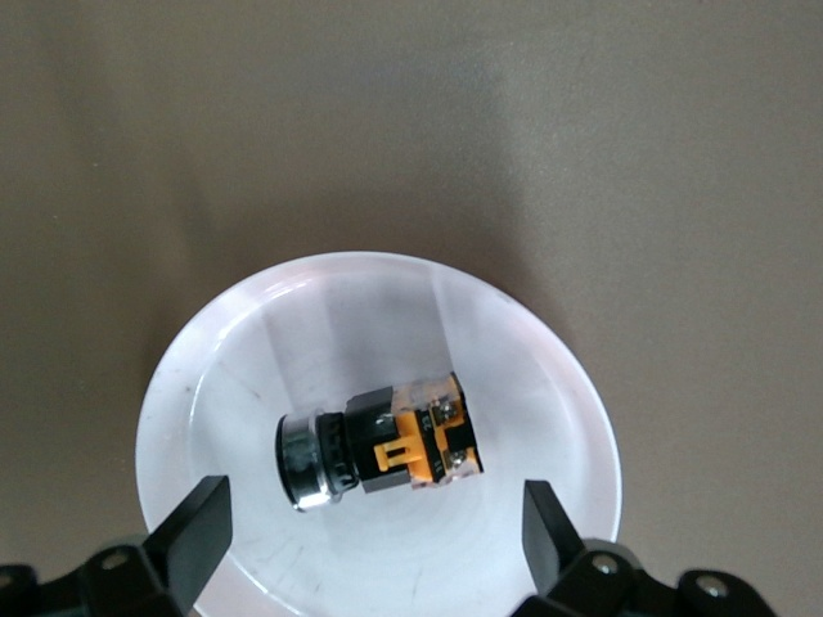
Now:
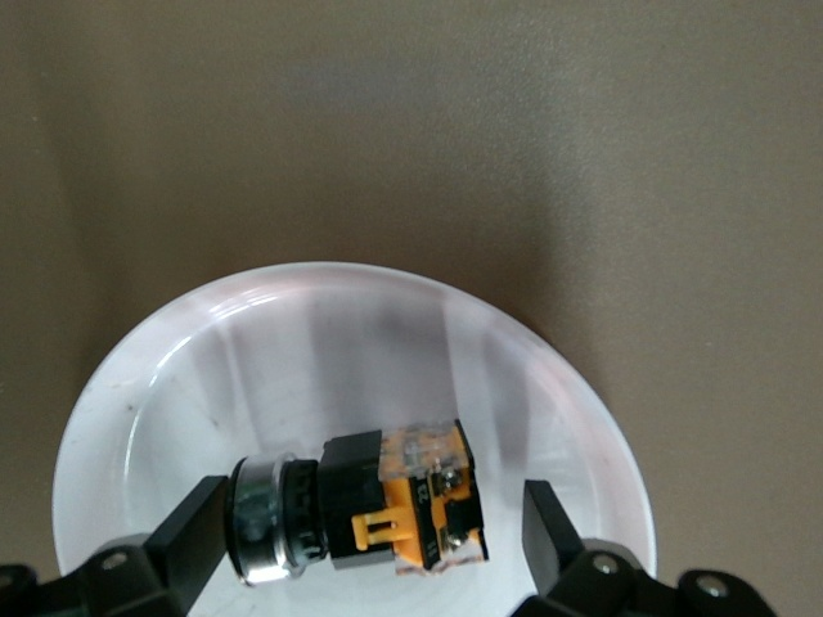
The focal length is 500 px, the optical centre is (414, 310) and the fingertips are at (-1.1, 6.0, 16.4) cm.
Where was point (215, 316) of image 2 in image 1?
[250, 308]
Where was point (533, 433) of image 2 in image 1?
[514, 376]
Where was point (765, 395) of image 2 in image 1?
[699, 328]
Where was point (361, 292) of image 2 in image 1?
[366, 275]
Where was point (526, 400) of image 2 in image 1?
[507, 350]
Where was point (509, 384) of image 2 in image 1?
[492, 339]
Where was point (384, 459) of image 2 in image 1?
[395, 403]
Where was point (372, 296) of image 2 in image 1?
[375, 278]
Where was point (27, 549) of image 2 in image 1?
[114, 514]
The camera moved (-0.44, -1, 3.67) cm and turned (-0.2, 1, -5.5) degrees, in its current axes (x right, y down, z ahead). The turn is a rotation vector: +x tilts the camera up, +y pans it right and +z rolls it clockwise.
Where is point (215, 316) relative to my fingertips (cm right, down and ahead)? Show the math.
Same point in image 1: (250, 308)
Lens distortion: small
With the camera's turn undone = (250, 308) rotated by (0.2, -1, 5.5) degrees = (241, 290)
Parallax in x = 241 - 215 = 26 px
Pixels from centre = 241 - 414 = -173 px
Depth = (focal length * move right - pixels from centre * move ahead) / parallax = (500 * (-0.44) - (-173) * 3.67) / 26 = (-220 - (-634.91)) / 26 = 414.91 / 26 = 16.0 cm
Right of the camera = (x - centre x) * depth / focal length = (215 - 414) * 16.0 / 500 = -6.4 cm
Down from the camera = (y - centre y) * depth / focal length = (316 - 310) * 16.0 / 500 = 0.2 cm
From the fingertips = (right, down, depth) - fingertips = (-6.4, 0.2, 16.0) - (-1.1, 6.0, 16.4) = (-5.3, -5.8, -0.4) cm
Would closing now pinch that exact spot? no
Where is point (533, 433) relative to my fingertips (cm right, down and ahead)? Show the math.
Same point in image 1: (514, 376)
Lens distortion: small
With the camera's turn undone = (514, 376) rotated by (0.2, -1, 5.5) degrees = (498, 383)
Parallax in y = 383 - 433 = -50 px
Pixels from centre = 383 - 310 = 73 px
Depth = (focal length * move down - pixels from centre * move ahead) / parallax = (500 * (-1) - 73 * 3.67) / (-50) = (-500 - 267.91) / (-50) = -767.91 / (-50) = 15.4 cm
Right of the camera = (x - centre x) * depth / focal length = (533 - 414) * 15.4 / 500 = 3.7 cm
Down from the camera = (y - centre y) * depth / focal length = (433 - 310) * 15.4 / 500 = 3.8 cm
From the fingertips = (right, down, depth) - fingertips = (3.7, 3.8, 15.4) - (-1.1, 6.0, 16.4) = (4.8, -2.2, -1.0) cm
Would closing now pinch that exact spot? no
